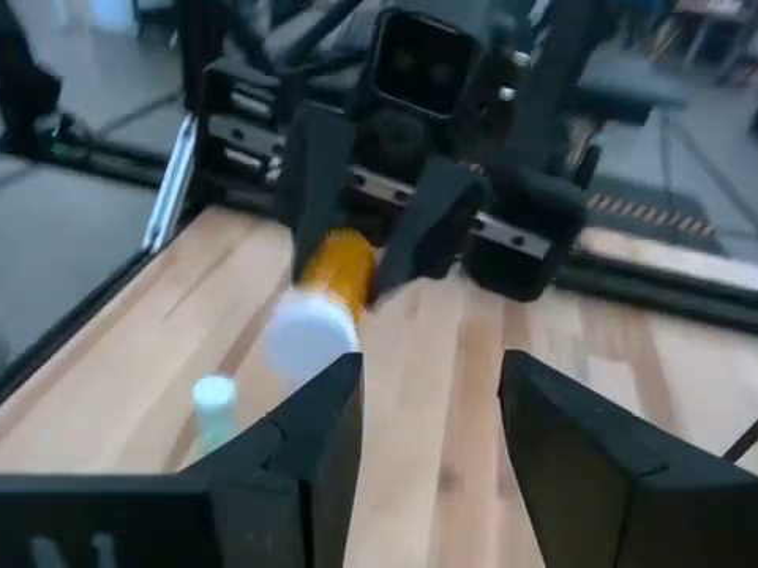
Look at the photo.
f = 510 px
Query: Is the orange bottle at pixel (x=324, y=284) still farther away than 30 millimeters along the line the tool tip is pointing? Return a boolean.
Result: true
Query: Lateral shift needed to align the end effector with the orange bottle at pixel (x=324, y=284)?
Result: Close to 3 centimeters to the left.
